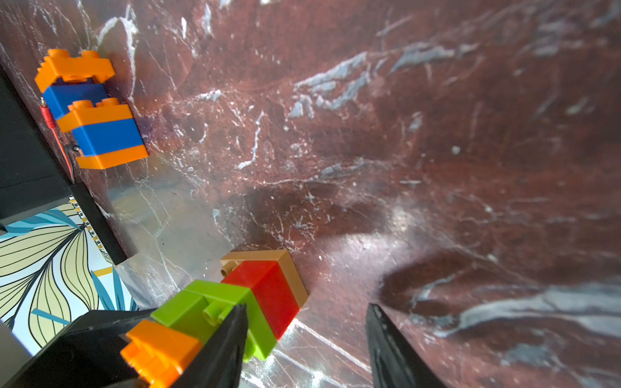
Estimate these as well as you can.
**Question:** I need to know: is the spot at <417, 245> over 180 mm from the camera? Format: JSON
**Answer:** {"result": false}

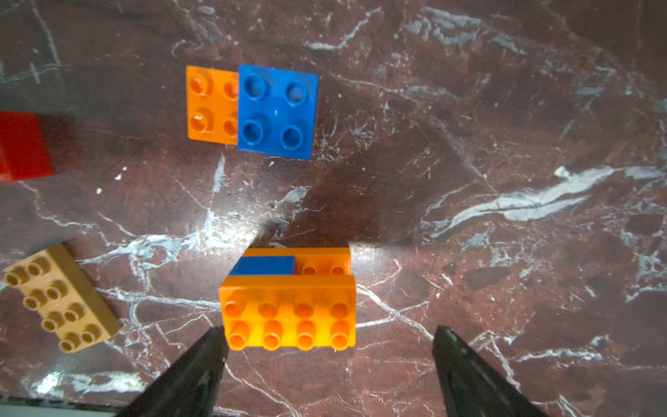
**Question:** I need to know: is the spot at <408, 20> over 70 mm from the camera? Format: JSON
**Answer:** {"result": true}

